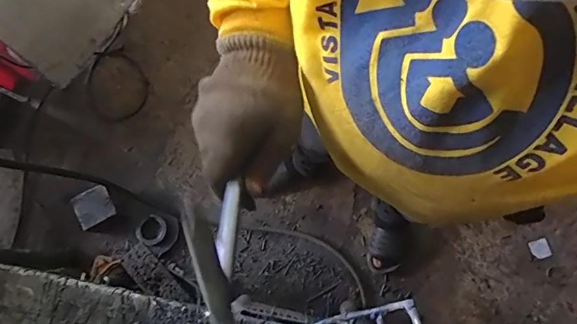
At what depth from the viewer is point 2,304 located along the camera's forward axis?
1.125 ft

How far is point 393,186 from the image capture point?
0.316 meters

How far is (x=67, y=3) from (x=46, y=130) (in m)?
0.388

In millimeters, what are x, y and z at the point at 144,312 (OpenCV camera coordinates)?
(-113, 119, 336)

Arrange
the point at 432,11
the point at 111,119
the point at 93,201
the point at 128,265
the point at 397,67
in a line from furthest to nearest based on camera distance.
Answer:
the point at 111,119, the point at 93,201, the point at 128,265, the point at 397,67, the point at 432,11

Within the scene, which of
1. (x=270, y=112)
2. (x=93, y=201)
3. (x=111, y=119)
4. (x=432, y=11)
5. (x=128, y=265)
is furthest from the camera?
(x=111, y=119)

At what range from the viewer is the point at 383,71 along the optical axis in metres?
0.251

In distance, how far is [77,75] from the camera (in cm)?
132.0

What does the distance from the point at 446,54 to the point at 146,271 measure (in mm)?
959

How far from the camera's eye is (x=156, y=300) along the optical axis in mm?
338

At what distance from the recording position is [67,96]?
4.346 ft

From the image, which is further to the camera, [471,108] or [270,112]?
[270,112]

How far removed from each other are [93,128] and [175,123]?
0.833 ft

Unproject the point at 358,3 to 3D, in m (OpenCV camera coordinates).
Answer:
(0.040, -0.092, 0.247)

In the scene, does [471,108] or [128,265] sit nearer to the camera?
[471,108]

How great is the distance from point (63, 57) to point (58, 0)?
15.9cm

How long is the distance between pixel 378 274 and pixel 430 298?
0.173 m

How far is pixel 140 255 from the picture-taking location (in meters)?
1.029

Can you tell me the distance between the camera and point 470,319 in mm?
1164

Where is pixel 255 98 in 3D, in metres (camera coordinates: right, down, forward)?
(-0.025, -0.047, 0.316)

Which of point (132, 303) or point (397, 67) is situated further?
point (132, 303)

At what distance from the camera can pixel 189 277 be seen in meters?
1.170

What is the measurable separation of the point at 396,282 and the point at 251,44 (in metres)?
0.999
